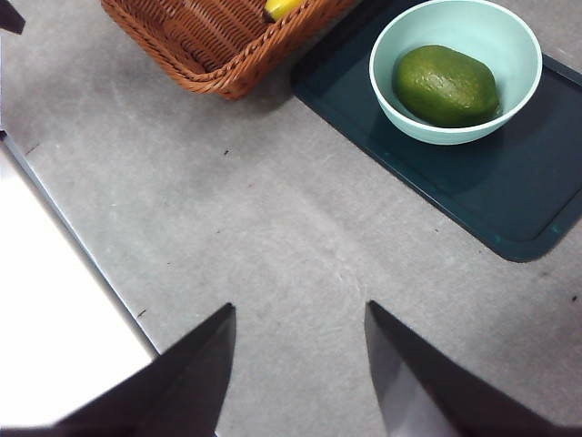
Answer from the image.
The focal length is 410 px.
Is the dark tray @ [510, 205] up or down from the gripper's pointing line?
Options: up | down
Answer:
down
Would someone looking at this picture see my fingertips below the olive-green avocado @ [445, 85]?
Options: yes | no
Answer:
yes
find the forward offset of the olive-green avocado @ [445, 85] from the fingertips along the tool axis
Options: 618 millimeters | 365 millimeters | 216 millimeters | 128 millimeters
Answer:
216 millimeters
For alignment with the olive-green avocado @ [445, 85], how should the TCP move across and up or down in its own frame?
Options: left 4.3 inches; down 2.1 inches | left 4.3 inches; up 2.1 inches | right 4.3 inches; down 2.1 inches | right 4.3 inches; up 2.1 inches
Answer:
right 4.3 inches; up 2.1 inches
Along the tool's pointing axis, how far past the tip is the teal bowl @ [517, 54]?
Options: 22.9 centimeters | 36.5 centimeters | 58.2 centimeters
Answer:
22.9 centimeters
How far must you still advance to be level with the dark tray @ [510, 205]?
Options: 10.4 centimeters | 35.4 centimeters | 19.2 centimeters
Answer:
19.2 centimeters
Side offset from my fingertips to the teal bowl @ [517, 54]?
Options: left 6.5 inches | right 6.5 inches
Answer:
right 6.5 inches
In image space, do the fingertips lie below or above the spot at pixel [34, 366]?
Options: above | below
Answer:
above
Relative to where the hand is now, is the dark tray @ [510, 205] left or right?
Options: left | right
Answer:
right
